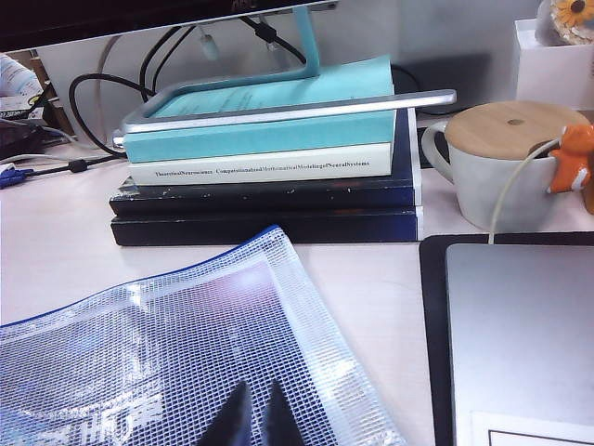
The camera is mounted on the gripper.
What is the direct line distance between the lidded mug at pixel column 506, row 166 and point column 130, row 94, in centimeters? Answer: 53.6 cm
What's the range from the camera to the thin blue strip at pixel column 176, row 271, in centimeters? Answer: 37.3 cm
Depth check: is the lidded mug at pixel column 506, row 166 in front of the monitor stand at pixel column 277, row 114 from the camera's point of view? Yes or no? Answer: yes
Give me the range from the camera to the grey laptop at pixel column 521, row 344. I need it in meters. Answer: 0.229 m
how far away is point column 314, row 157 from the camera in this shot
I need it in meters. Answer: 0.372 m
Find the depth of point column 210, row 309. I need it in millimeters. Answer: 326 mm
